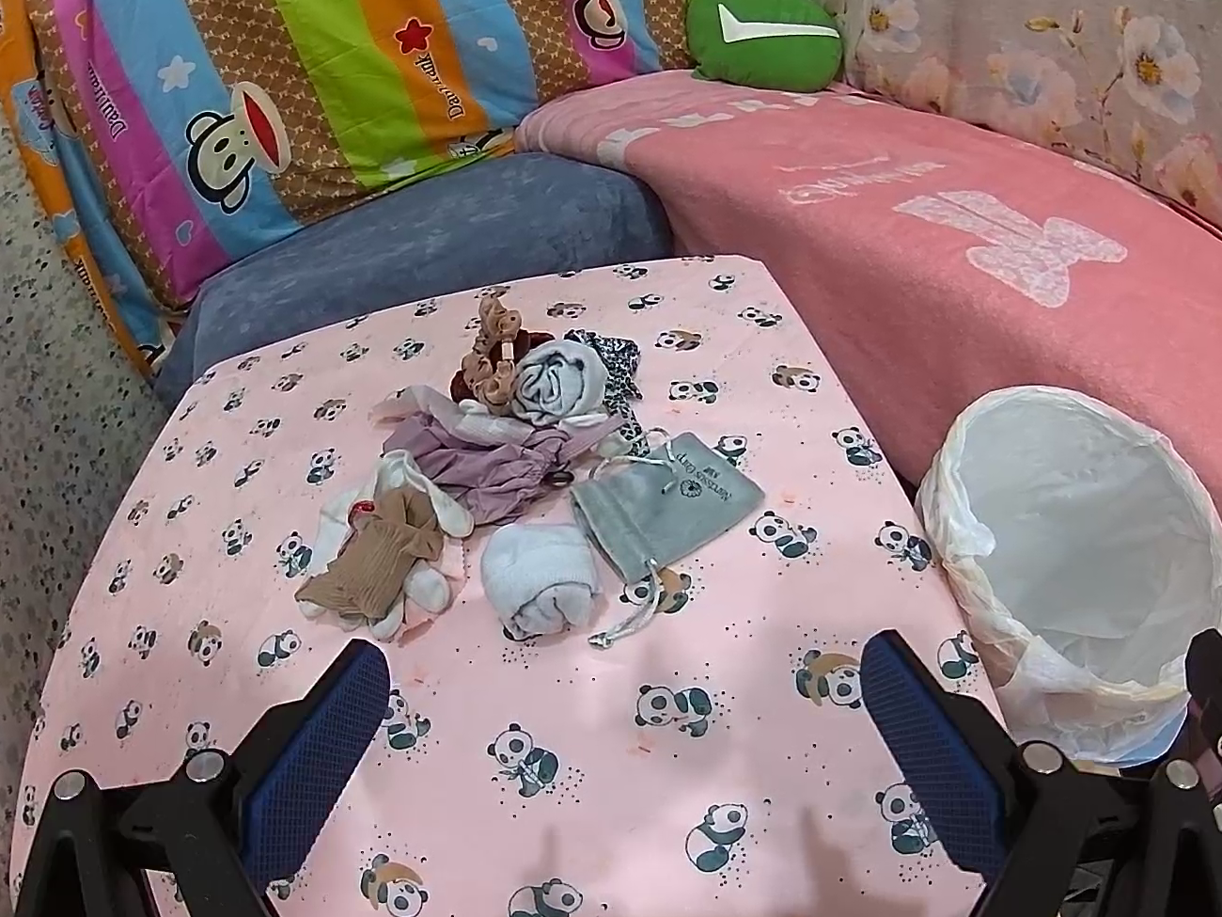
Input: Reading the scene left to right like a line of text, which comes first, the grey drawstring pouch or the tan stocking?
Options: the grey drawstring pouch | the tan stocking
Output: the tan stocking
Input: Suppose a tracker confused the two and placed the grey drawstring pouch at the tan stocking's location. In the image, is its error toward the left or right?
Options: left | right
Output: left
